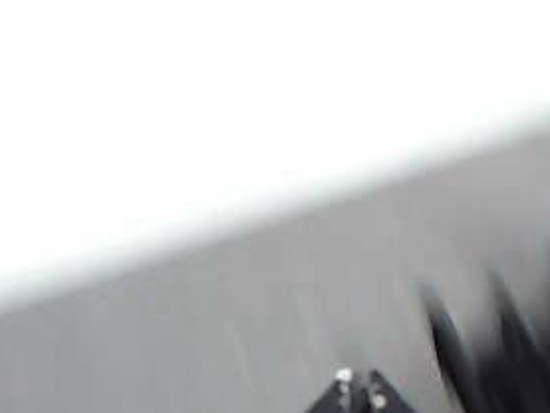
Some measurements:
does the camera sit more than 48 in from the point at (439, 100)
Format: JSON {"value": false}
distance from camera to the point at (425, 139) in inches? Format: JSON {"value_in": 36.2}
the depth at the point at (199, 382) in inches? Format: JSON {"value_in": 29.7}
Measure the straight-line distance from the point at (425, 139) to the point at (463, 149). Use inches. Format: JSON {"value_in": 1.7}
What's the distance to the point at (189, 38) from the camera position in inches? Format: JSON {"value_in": 32.0}
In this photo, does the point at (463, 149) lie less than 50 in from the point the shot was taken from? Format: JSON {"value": true}
